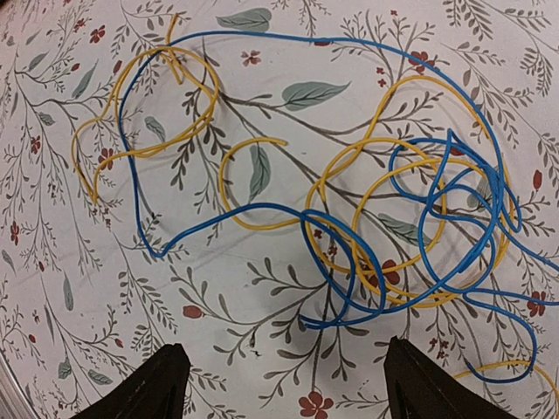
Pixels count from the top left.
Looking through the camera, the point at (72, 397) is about 0.16m away.
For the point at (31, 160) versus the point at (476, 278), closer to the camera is the point at (476, 278).
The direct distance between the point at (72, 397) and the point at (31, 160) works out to 0.19m.
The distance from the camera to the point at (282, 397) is 0.13m.
